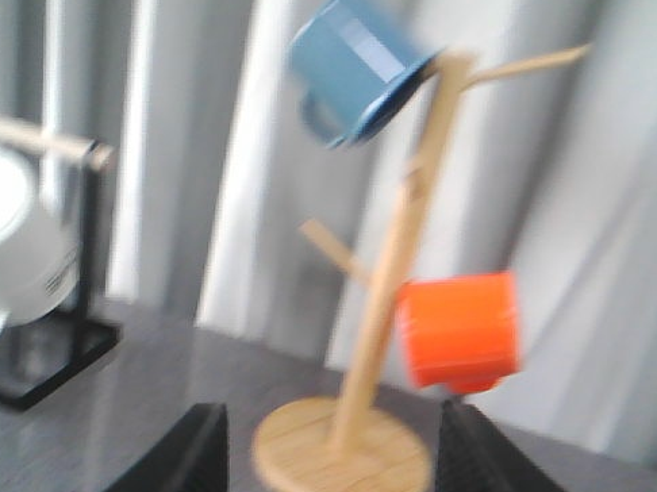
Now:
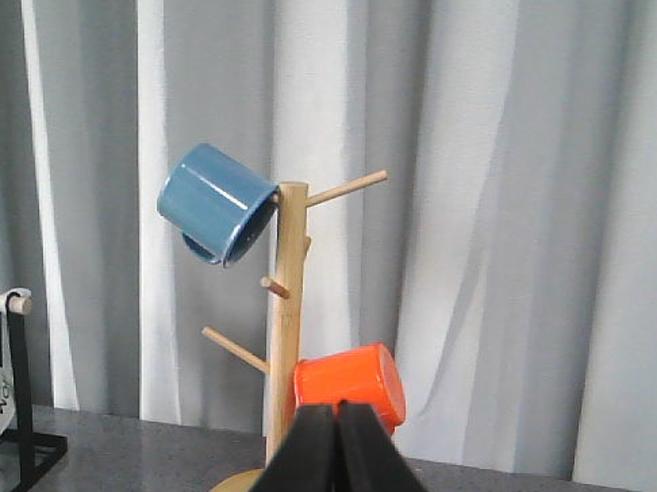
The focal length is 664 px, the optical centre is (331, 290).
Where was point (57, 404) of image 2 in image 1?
[110, 294]
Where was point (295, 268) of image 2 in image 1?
[434, 162]
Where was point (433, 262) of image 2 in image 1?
[572, 197]
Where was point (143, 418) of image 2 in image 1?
[202, 323]
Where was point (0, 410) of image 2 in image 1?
[60, 279]
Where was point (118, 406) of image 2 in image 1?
[175, 306]
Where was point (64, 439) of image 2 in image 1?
[118, 329]
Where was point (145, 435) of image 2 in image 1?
[203, 340]
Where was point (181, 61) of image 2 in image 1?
out of view
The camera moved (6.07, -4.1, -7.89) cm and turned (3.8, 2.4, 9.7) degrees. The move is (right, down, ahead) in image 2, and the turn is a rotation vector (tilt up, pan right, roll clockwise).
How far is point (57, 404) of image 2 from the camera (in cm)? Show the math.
In image 1: (110, 294)
Lens distortion: small
Corrected for the turn = (110, 294) rotated by (-3.8, -2.4, -9.7) degrees = (85, 379)
Disparity in x = 85 - 57 = 28 px
Pixels from centre = 85 - 331 = -246 px
Depth = (focal length * move right - pixels from centre * move ahead) / disparity = (664 * 6.07 - (-246) * (-7.89)) / 28 = (4030.48 - 1940.94) / 28 = 2089.54 / 28 = 74.6 cm
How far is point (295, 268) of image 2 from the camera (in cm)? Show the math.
In image 1: (434, 162)
Lens distortion: small
Corrected for the turn = (434, 162) rotated by (-3.8, -2.4, -9.7) degrees = (386, 195)
Disparity in x = 386 - 295 = 91 px
Pixels from centre = 386 - 331 = 55 px
Depth = (focal length * move right - pixels from centre * move ahead) / disparity = (664 * 6.07 - 55 * (-7.89)) / 91 = (4030.48 - (-433.95)) / 91 = 4464.43 / 91 = 49.1 cm
